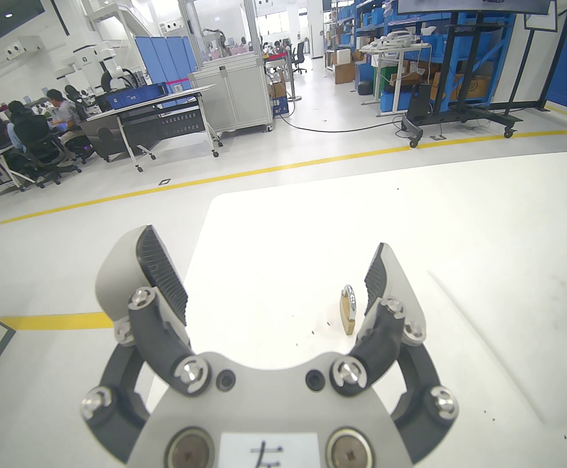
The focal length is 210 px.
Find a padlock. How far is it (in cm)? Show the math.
Location: (349, 310)
Endpoints: (347, 284), (347, 335)
Span in the image = 335 − 284 = 51 px
Actual span ≈ 6.3 cm
Distance from the camera = focal length × actual span ÷ span in the image = 210 × 6.3 ÷ 51 = 25.9 cm
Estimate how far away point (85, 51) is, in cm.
258.4
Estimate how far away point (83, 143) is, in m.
3.392
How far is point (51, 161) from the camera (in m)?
3.018
